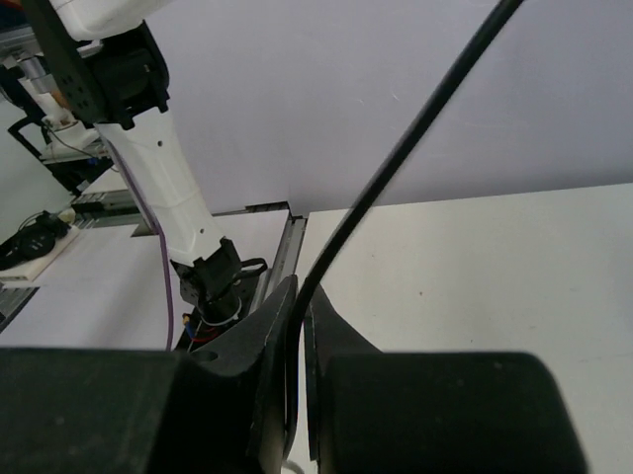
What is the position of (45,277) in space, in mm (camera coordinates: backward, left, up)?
(-821, 583, -75)

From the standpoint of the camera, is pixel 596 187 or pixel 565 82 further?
pixel 596 187

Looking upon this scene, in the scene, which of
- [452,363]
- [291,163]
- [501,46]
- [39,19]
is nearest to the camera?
[452,363]

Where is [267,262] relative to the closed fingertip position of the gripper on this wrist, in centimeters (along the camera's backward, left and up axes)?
(-56.5, 8.4, -1.9)

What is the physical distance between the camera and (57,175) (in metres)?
1.507

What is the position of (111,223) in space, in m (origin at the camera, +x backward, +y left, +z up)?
(-0.960, 0.513, 0.048)

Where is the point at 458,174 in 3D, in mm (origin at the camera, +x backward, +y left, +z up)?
(-763, -280, 136)

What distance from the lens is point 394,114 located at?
27.77 inches

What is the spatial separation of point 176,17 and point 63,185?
1.222 m

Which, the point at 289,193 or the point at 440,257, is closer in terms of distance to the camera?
the point at 440,257

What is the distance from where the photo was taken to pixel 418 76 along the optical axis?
66.1 centimetres

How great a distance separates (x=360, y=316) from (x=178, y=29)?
57.2 cm

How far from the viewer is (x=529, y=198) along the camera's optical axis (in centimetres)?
71.4

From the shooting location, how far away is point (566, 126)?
2.236ft

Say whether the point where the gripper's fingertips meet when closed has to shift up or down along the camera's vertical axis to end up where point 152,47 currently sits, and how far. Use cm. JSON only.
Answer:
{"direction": "up", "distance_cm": 20.5}

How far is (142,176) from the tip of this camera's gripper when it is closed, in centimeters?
34.2

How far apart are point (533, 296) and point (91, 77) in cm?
58.9

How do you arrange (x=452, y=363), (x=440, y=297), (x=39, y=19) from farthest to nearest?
1. (x=440, y=297)
2. (x=39, y=19)
3. (x=452, y=363)

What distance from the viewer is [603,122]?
669 mm

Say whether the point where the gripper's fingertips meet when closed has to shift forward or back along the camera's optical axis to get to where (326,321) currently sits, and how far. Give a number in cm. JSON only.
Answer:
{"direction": "back", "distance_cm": 5.2}

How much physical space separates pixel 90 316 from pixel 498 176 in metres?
0.811

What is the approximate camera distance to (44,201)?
2.490 m

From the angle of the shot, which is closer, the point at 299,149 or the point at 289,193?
the point at 299,149

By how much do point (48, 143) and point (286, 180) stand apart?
3.479 feet

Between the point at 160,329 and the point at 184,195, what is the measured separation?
0.278 meters

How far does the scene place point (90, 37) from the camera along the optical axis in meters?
0.333

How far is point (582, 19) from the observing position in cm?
58.3
